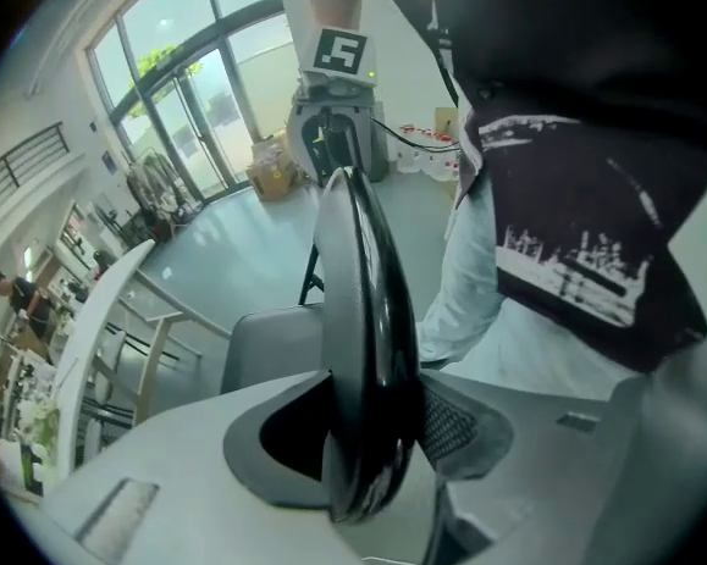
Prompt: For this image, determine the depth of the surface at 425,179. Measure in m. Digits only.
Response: 1.90

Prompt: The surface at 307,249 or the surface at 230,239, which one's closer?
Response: surface at 307,249

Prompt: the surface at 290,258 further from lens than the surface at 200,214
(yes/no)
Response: no

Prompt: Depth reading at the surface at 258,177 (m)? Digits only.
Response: 2.05

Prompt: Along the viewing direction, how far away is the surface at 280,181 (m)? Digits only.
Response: 2.12

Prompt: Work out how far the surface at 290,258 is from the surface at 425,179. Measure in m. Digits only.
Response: 1.74

